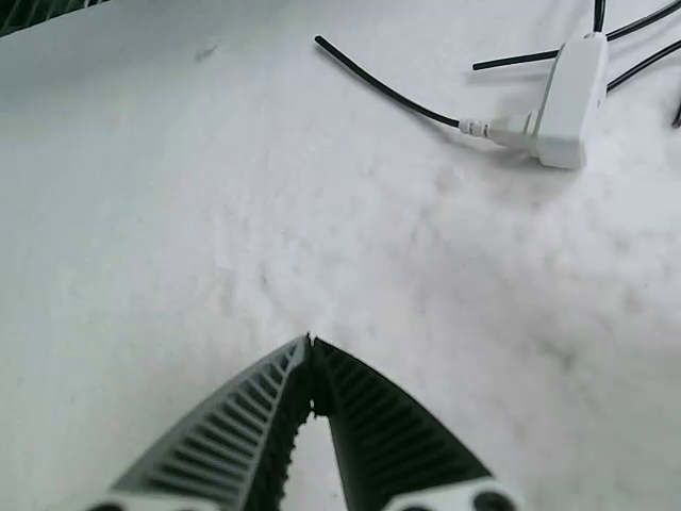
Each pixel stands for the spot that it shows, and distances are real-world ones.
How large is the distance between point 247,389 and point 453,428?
106 mm

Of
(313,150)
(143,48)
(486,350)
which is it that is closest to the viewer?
(486,350)

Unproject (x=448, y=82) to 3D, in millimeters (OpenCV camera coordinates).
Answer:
(59, -97, 266)

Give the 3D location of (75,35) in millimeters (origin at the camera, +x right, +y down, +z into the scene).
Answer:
(-234, -196, 424)

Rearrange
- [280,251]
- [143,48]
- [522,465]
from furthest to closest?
[143,48] → [280,251] → [522,465]

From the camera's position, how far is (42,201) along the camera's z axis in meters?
0.324

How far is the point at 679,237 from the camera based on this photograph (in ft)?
0.629

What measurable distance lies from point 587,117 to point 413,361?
122 millimetres

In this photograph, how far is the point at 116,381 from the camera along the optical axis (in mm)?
239

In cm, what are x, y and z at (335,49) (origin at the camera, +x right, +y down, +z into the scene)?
(-0.3, -13.1, 30.3)

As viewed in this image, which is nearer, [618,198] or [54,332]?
[618,198]

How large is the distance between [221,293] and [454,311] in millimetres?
116

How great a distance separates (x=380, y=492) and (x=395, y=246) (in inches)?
6.05

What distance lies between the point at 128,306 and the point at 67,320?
0.039 m

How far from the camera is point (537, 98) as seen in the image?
243 mm

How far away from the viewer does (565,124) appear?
198 mm

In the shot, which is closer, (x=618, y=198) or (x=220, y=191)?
(x=618, y=198)

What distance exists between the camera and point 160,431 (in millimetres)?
219

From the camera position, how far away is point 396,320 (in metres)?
0.210

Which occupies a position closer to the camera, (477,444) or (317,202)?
(477,444)

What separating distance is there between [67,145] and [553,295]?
0.335 metres

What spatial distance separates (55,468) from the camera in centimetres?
22.6

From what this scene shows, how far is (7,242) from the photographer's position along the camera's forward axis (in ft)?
1.033
